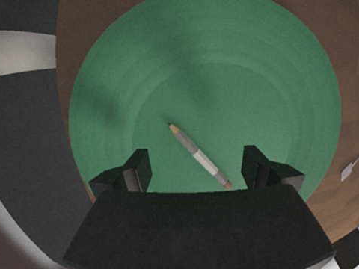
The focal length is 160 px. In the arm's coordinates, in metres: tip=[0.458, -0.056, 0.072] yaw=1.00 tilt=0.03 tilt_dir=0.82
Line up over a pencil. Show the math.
Pencil: pixel (200, 156)
Going straight down, the gripper lands at: (195, 150)
Error right in the image: about 0.004 m
Error up in the image: about -0.006 m
Image right, in the arm's axes = (cos(yaw), sin(yaw)) = (cos(1.00), sin(1.00)) = (0.540, 0.841)
Image up, in the arm's axes = (-sin(yaw), cos(yaw)) = (-0.841, 0.540)
Move = error right * image right + error up * image up = 0.004 * (0.540, 0.841) + (-0.006) * (-0.841, 0.540) = (0.007, 0.000) m
Target = tip + move = (0.458, -0.056) + (0.007, 0.000) = (0.465, -0.056) m
Length of the move = sqrt(0.007^2 + 0.000^2) = 0.007 m
Lined up before moving (within 0.02 m)? 0.007 < 0.02, so yes
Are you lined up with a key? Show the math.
Key: pixel (348, 169)
Going straight down, the gripper lands at: (195, 150)
Error right in the image: about 0.244 m
Error up in the image: about -0.061 m
Image right, in the arm's axes = (cos(yaw), sin(yaw)) = (cos(1.00), sin(1.00)) = (0.540, 0.841)
Image up, in the arm's axes = (-sin(yaw), cos(yaw)) = (-0.841, 0.540)
Move = error right * image right + error up * image up = 0.244 * (0.540, 0.841) + (-0.061) * (-0.841, 0.540) = (0.183, 0.172) m
Target = tip + move = (0.458, -0.056) + (0.183, 0.172) = (0.641, 0.116) m
Length of the move = sqrt(0.183^2 + 0.172^2) = 0.251 m
Lined up (within 0.02 m)? 0.251 >= 0.02, so no
